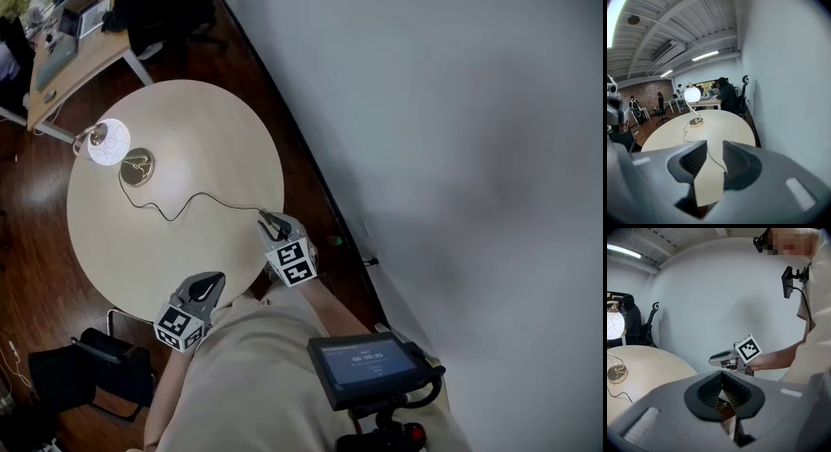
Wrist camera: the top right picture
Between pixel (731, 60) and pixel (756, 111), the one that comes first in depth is pixel (756, 111).
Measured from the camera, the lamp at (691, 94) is 0.454 meters away.
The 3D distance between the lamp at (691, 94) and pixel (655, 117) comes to 4.397 meters.
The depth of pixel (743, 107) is 1.422 meters.
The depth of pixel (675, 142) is 0.414 meters.
